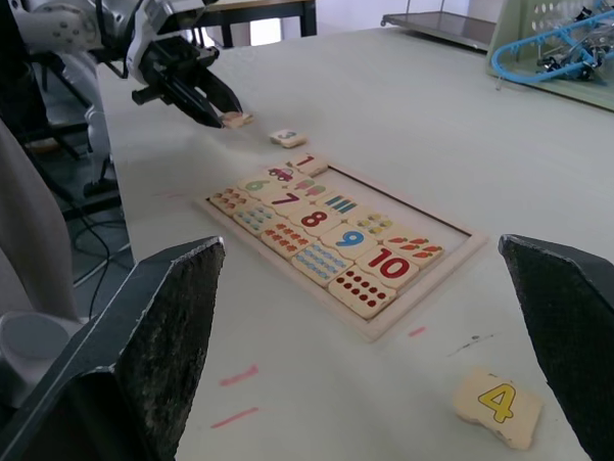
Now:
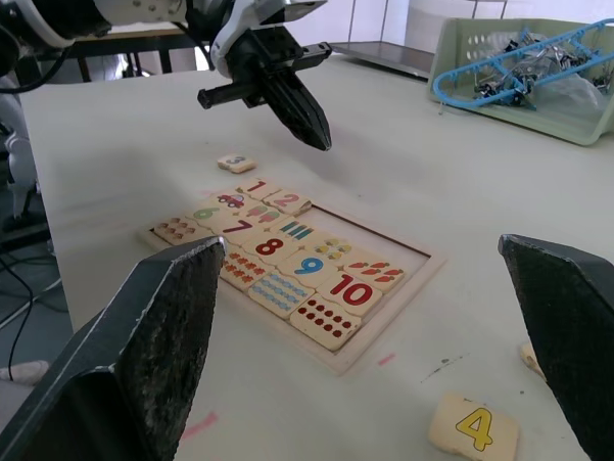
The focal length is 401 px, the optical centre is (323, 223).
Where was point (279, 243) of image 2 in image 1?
[323, 216]
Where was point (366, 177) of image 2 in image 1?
[413, 154]
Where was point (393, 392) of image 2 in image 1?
[421, 361]
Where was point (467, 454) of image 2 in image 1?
[486, 424]
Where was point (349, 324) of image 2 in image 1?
[384, 295]
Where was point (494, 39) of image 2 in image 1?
[565, 6]
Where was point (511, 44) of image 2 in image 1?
[583, 12]
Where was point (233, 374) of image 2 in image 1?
[273, 333]
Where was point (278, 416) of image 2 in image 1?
[311, 373]
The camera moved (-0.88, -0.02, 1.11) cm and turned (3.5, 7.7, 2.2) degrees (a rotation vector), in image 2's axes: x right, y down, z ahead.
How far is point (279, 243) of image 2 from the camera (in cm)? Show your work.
Same point in image 1: (323, 216)
Lens distortion: small
Corrected for the turn = (323, 216) rotated by (-3.5, -7.7, -2.2) degrees = (269, 242)
Disparity in x = 269 - 279 = -10 px
Pixels from centre = 269 - 323 = -54 px
Depth = (focal length * move right - pixels from centre * move ahead) / disparity = (401 * (-0.88) - (-54) * 1.11) / (-10) = (-352.88 - (-59.94)) / (-10) = -292.94 / (-10) = 29.3 cm
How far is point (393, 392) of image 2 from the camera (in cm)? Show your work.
Same point in image 1: (421, 361)
Lens distortion: small
Corrected for the turn = (421, 361) rotated by (-3.5, -7.7, -2.2) degrees = (373, 382)
Disparity in x = 373 - 393 = -20 px
Pixels from centre = 373 - 323 = 50 px
Depth = (focal length * move right - pixels from centre * move ahead) / disparity = (401 * (-0.88) - 50 * 1.11) / (-20) = (-352.88 - 55.5) / (-20) = -408.38 / (-20) = 20.4 cm
